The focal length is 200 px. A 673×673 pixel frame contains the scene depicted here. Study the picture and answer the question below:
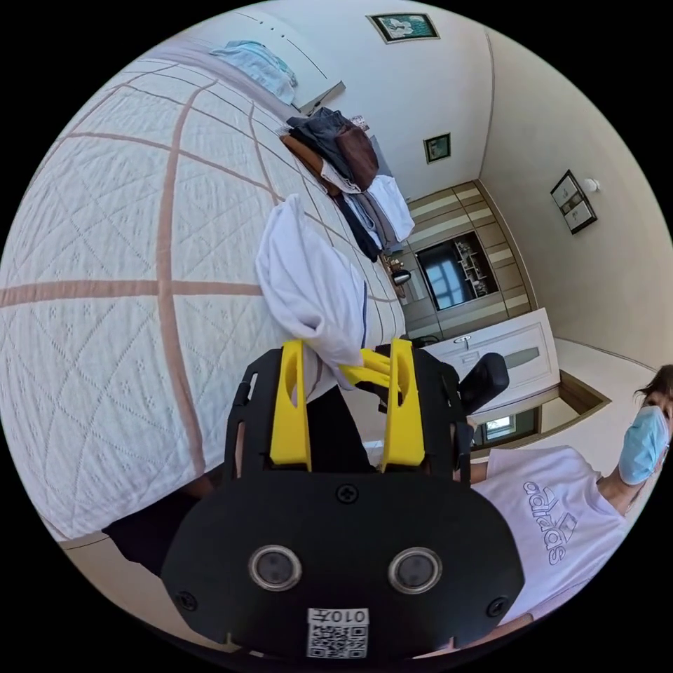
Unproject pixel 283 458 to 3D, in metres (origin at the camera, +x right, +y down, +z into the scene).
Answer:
(-0.020, 0.040, 0.062)

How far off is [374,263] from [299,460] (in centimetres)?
89.4

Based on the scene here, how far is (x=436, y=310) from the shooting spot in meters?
3.412

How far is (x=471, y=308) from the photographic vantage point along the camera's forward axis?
3102 millimetres

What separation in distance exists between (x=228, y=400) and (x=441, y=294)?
390.6 centimetres

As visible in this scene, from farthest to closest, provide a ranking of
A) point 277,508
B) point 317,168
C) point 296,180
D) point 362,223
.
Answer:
point 362,223 → point 317,168 → point 296,180 → point 277,508

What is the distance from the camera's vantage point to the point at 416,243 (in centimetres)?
332.8

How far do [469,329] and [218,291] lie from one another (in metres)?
3.935

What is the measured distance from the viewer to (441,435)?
66mm

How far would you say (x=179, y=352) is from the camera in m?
0.117

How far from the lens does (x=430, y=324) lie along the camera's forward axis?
3.487 meters

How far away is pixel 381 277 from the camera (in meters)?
0.822

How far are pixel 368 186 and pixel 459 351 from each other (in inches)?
79.61

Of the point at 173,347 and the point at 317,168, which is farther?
the point at 317,168

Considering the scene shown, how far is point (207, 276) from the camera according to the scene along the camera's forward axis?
15.0cm

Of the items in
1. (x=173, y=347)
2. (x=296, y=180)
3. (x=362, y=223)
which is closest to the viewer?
(x=173, y=347)

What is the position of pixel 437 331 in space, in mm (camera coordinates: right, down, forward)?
(1870, -244, 3449)

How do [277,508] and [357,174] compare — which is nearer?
[277,508]

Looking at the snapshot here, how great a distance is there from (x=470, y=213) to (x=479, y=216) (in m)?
0.185

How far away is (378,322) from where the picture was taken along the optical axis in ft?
1.992

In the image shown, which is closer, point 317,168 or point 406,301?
point 317,168

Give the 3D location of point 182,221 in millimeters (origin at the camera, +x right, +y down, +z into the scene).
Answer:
(-149, -117, 129)

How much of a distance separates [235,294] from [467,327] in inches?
153.83
